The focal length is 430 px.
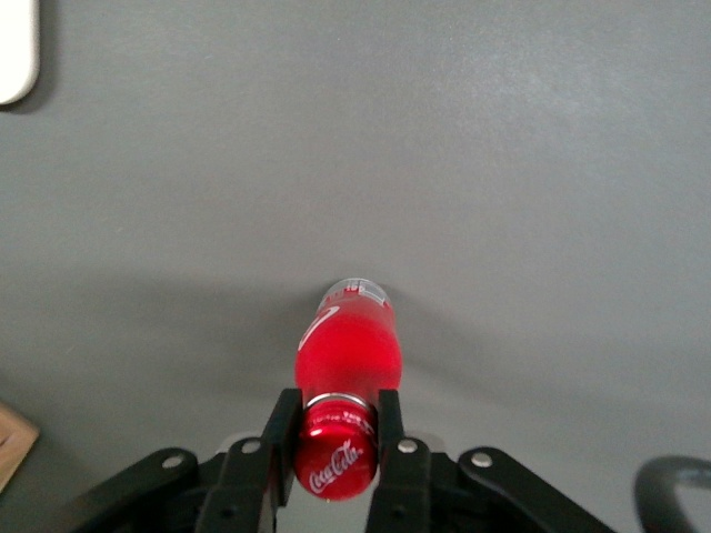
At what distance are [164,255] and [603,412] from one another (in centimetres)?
36.8

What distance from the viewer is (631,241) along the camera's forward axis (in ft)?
1.030

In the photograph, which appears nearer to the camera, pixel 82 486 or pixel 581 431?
pixel 581 431

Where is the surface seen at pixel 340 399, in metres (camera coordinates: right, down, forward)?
(-0.007, 0.043, 0.138)

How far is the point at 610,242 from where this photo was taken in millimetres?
315

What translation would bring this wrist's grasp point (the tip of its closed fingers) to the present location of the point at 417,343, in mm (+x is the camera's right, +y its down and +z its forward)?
(54, 7, 180)

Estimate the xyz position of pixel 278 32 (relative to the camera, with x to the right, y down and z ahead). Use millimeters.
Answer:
(-58, -164, 297)

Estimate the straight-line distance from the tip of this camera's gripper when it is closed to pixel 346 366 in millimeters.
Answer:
19

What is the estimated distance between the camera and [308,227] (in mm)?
321

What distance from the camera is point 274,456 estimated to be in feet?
0.381

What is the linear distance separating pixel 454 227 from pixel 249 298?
16.6 cm

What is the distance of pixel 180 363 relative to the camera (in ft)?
1.133

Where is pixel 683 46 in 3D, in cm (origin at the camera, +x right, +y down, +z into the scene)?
(22.0, -15.0, 28.9)

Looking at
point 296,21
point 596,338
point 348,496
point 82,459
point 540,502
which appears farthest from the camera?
point 82,459

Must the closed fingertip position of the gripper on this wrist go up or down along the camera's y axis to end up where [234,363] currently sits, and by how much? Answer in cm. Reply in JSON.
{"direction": "down", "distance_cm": 2.4}

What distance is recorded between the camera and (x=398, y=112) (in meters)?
0.304

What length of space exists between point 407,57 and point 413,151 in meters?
0.064

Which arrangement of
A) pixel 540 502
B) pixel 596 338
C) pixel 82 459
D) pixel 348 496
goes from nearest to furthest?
pixel 540 502 → pixel 348 496 → pixel 596 338 → pixel 82 459

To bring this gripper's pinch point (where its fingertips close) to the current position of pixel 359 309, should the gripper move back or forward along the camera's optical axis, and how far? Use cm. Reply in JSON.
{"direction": "forward", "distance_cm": 6.5}

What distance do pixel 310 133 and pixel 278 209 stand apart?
6.0cm

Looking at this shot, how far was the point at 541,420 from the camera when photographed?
34.3 cm

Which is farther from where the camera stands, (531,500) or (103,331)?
(103,331)

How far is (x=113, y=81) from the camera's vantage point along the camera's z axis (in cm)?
30.7

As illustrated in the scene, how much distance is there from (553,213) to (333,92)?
7.16 inches

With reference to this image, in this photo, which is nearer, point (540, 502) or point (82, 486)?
point (540, 502)

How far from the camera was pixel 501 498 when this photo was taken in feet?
0.293

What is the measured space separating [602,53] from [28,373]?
50.6cm
